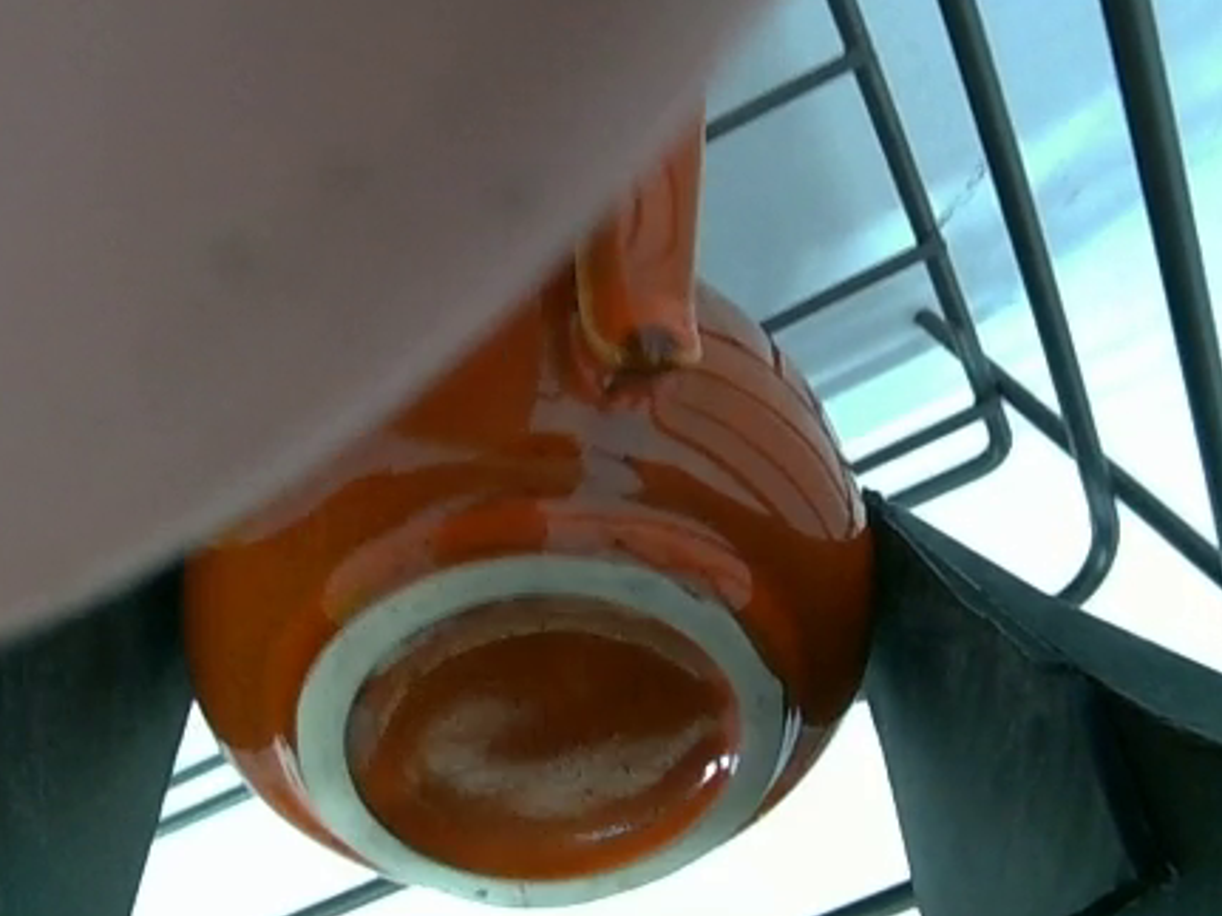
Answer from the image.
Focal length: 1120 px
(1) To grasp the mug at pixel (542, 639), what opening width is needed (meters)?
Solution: 0.071 meters
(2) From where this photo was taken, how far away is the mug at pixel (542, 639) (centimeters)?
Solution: 10.7 centimeters
